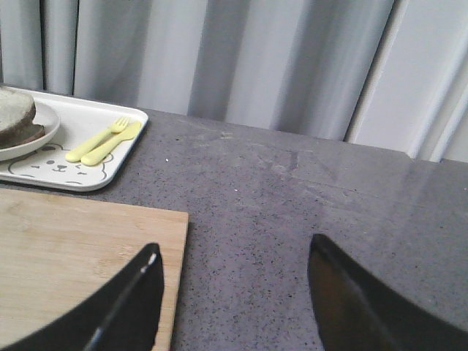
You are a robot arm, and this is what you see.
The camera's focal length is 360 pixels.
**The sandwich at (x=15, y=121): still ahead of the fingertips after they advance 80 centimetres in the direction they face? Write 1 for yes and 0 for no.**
0

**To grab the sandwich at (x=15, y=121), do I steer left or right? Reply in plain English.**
Compared with the jaws, the sandwich at (x=15, y=121) is off to the left.

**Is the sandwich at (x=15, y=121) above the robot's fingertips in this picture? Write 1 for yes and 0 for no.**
1.

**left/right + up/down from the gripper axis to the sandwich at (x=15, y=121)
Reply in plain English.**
Aligning the claw with the sandwich at (x=15, y=121) in gripper coordinates takes 27.4 centimetres to the left and 3.4 centimetres down.

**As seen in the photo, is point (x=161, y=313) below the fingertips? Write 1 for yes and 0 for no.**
1.

